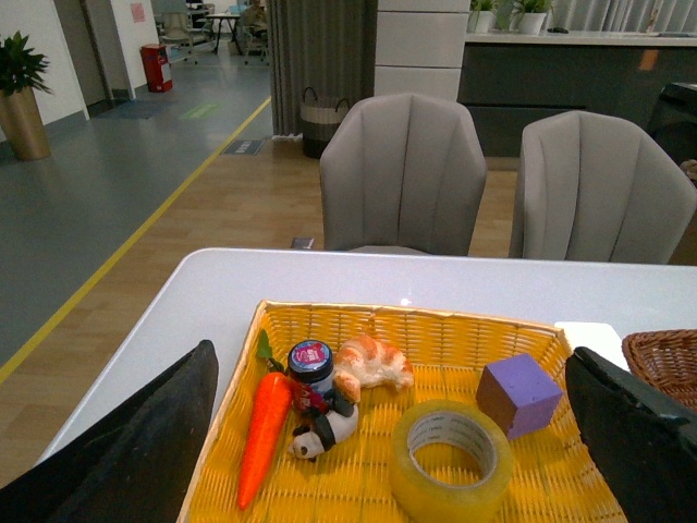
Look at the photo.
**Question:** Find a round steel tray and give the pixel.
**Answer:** Not in frame

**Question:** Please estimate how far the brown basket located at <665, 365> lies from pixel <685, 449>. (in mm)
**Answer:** 555 millimetres

